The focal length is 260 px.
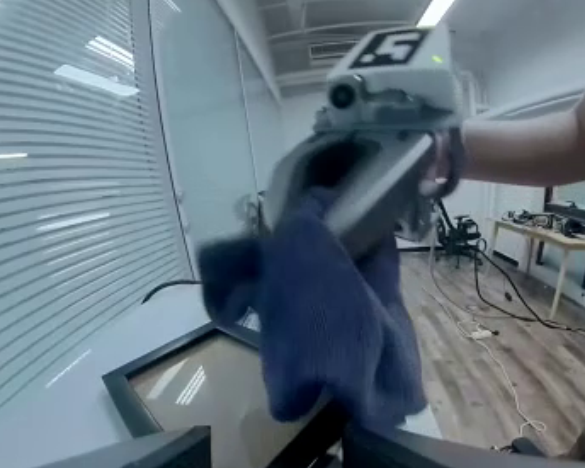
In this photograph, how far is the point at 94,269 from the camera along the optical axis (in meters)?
0.43

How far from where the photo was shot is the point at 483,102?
2635mm

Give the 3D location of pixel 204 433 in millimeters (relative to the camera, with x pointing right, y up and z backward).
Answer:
(-31, -70, -70)

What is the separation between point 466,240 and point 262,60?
2.85 meters

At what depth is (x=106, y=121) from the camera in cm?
51.4

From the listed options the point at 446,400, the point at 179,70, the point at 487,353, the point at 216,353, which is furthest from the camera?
the point at 487,353

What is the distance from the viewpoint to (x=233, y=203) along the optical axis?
1.29 m

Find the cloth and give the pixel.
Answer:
(323, 308)

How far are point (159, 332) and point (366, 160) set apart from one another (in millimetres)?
246

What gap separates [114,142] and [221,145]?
26.83 inches

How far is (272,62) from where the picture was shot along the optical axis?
2.76 metres

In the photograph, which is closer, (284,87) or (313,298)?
(313,298)

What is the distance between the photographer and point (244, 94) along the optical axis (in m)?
1.63

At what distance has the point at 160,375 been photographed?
143 mm

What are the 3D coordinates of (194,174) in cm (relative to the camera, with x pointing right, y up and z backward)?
(-34.7, 22.4, -90.5)

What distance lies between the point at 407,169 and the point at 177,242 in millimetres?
742

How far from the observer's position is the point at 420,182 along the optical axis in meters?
0.15

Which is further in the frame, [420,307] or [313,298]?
[420,307]
